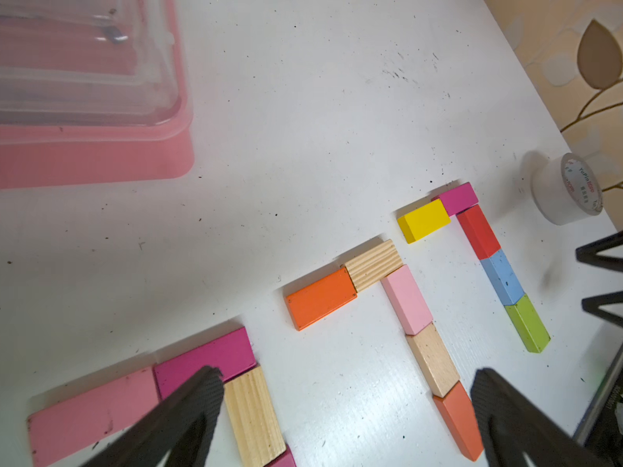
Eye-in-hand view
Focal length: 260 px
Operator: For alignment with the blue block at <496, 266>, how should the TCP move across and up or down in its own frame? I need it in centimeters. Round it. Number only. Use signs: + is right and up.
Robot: [18, -9]
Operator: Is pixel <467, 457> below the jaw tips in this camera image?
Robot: yes
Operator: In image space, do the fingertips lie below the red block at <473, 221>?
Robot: yes
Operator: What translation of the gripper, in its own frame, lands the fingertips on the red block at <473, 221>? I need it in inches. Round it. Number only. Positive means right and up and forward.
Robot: [6, -2, 9]
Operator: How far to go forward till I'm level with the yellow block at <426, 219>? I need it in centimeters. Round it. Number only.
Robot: 21
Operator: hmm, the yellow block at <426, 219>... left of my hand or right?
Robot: right
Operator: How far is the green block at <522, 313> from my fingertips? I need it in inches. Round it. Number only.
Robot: 12
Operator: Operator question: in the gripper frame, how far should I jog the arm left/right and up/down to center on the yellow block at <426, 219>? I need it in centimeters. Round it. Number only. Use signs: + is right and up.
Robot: [9, -3]
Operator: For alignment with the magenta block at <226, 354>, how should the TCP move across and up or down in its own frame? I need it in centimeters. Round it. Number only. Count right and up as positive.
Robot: [-9, -7]
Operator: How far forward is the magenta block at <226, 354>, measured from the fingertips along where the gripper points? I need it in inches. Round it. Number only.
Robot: 3
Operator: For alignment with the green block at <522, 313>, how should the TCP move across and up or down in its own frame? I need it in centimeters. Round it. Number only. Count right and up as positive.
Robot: [21, -14]
